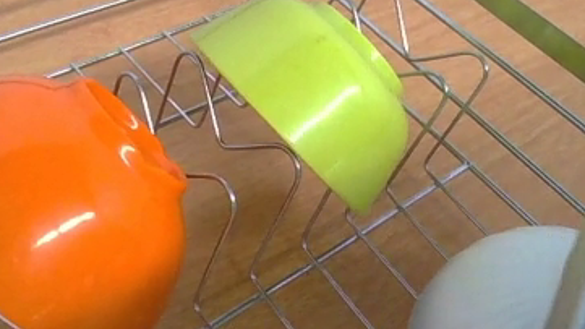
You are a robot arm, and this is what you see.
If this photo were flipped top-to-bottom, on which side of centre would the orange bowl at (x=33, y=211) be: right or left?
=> left
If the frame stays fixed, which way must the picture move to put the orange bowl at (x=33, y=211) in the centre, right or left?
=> right
